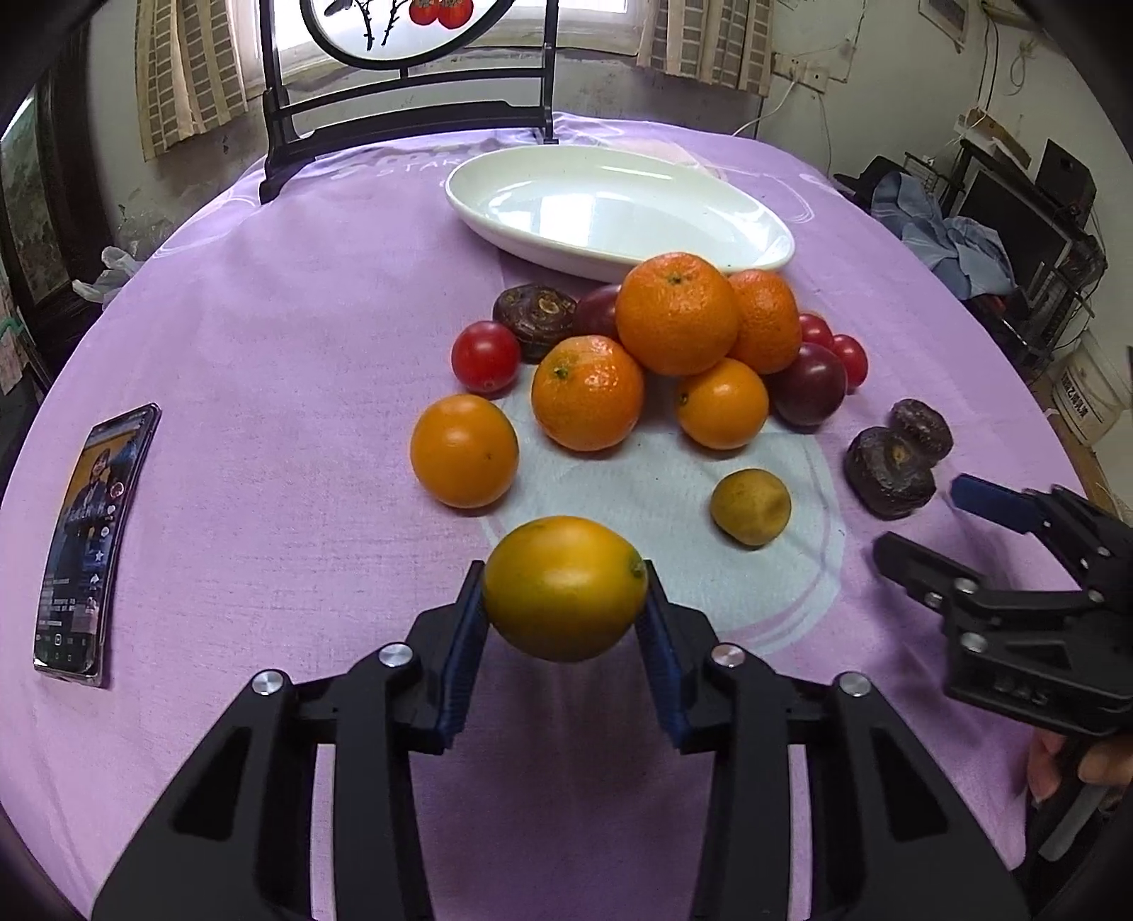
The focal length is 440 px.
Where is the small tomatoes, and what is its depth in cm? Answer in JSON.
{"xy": [486, 356], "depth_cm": 16.9}
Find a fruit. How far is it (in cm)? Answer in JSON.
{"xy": [565, 589], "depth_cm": 9.2}
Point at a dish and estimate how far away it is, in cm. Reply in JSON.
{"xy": [617, 210], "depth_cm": 29.9}
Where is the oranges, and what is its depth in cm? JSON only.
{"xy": [677, 316], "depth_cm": 13.1}
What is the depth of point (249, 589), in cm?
12.6
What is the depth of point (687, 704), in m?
0.07
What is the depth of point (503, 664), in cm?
12.2
